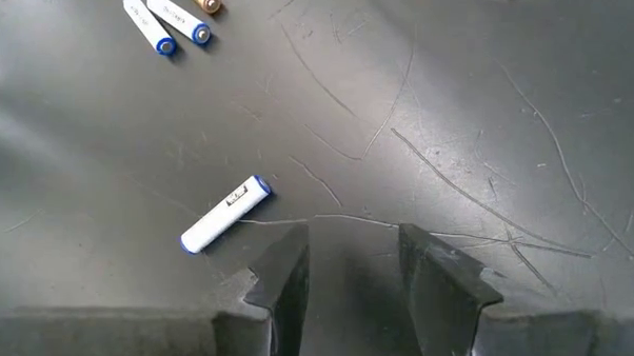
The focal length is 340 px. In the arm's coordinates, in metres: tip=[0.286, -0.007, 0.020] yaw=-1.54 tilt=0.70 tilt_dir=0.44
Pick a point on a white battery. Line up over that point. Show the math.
White battery: pixel (226, 213)
Spot straight below the gripper: (365, 246)
Error right in the image ≈ -0.055 m
Error up in the image ≈ 0.014 m
Image right, in the arm's axes = (cos(yaw), sin(yaw)) = (cos(-1.54), sin(-1.54)) = (0.031, -1.000)
Image up, in the arm's axes = (-sin(yaw), cos(yaw)) = (1.000, 0.031)
Move = error right × image right + error up × image up = -0.055 × (0.031, -1.000) + 0.014 × (1.000, 0.031) = (0.012, 0.055) m
Target = tip + move = (0.286, -0.007) + (0.012, 0.055) = (0.298, 0.048) m
Distance to move = √(0.012² + 0.055²) = 0.056 m
Lined up to begin with (within 0.02 m)? 0.056 ≥ 0.02, so no
